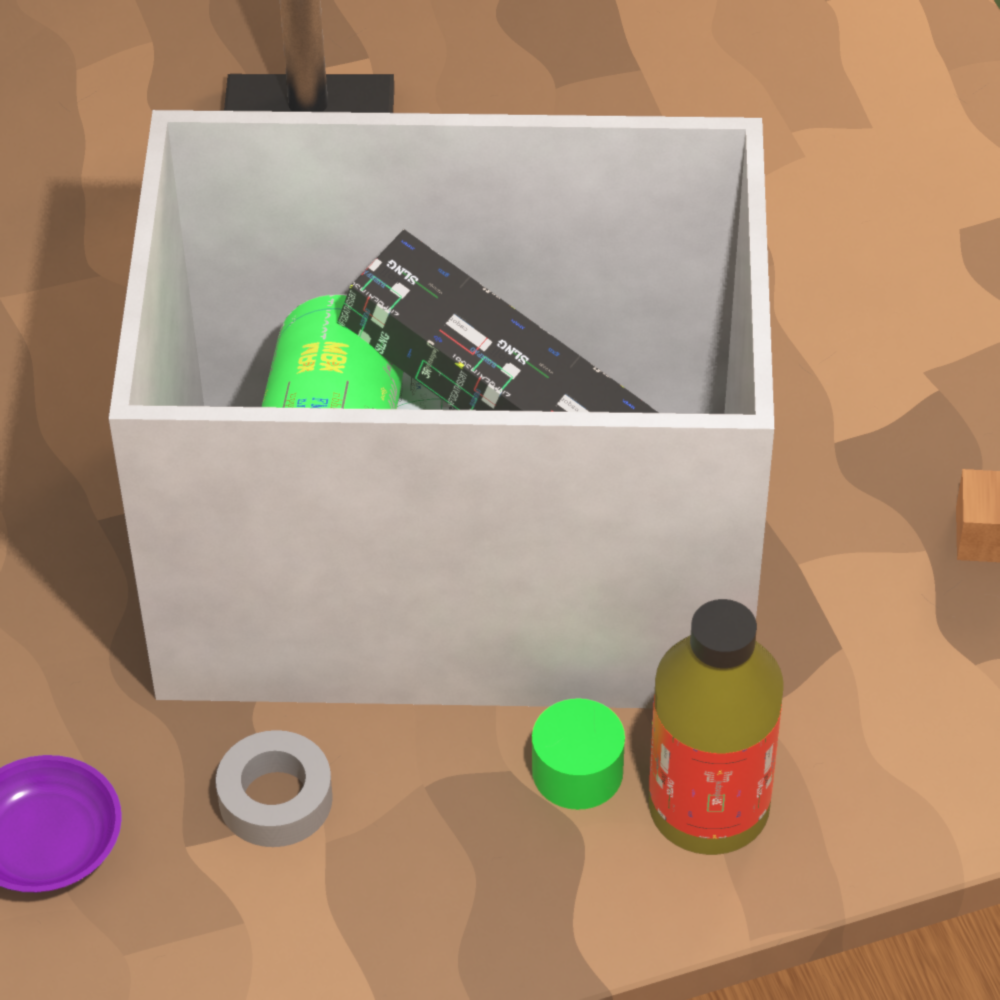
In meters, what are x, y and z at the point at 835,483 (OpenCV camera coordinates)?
(0.180, -0.009, 1.622)

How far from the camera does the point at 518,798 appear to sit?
149.7 cm

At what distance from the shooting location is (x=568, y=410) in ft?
4.838

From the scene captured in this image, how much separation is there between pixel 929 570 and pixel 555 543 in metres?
0.254

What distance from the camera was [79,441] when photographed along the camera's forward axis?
1.645 metres

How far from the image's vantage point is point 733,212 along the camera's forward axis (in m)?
1.525

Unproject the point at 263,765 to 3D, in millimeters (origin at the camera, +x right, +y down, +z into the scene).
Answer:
(-117, 132, 1501)

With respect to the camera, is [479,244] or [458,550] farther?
[479,244]

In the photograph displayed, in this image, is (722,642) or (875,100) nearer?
(722,642)

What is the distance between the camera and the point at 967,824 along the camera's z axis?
1.486 metres

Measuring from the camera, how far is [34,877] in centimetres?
146.6

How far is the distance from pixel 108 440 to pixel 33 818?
0.247m

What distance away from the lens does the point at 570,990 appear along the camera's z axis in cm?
142.9

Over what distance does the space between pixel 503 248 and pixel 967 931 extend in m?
0.891

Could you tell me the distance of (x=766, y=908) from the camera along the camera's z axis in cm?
145.7

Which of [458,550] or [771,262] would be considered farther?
[771,262]

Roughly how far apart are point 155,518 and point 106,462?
0.222 metres

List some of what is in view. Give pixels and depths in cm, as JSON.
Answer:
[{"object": "cylinder", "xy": [578, 754], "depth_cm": 147.7}]
